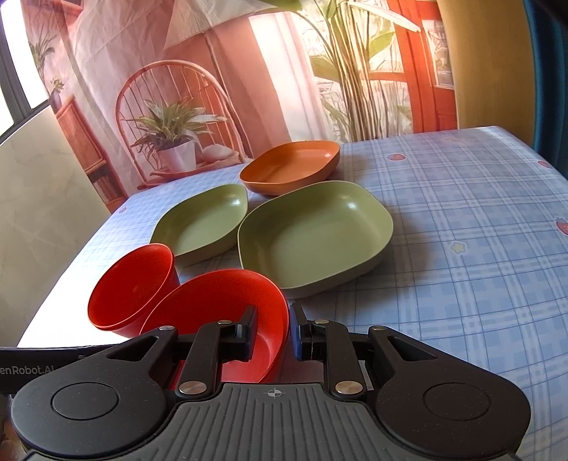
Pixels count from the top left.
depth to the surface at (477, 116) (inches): 16
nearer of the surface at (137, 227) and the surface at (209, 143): surface at (137, 227)
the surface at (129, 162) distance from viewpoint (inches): 30
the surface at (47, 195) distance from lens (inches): 33
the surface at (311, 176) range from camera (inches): 13
